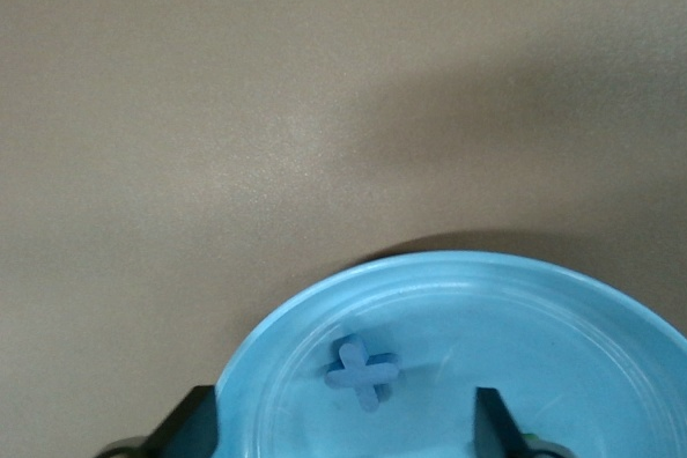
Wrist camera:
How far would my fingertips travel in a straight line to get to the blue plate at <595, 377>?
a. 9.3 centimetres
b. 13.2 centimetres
a.
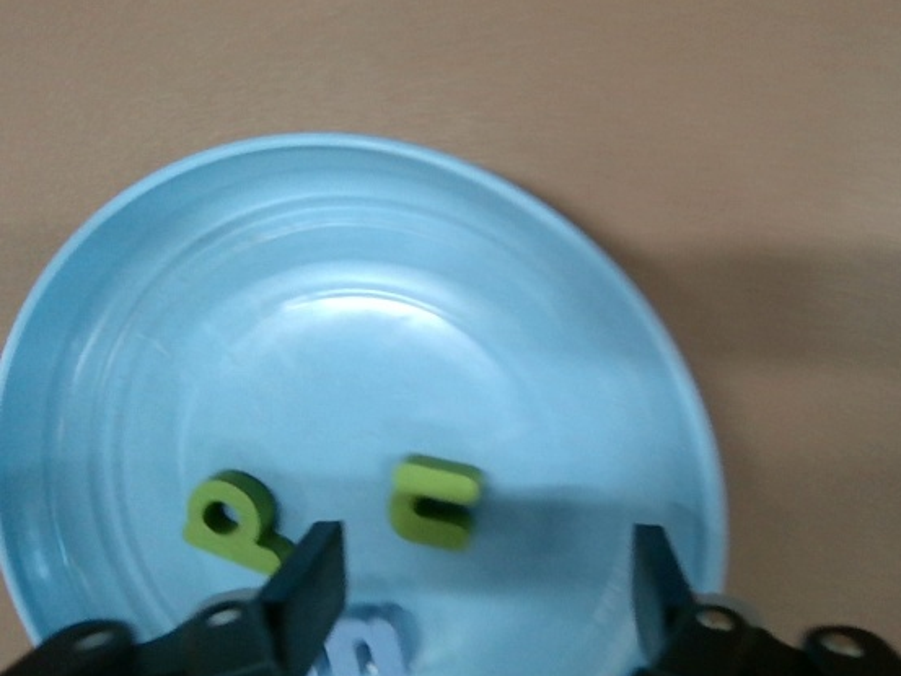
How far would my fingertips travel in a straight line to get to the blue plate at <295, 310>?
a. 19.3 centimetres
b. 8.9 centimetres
b.
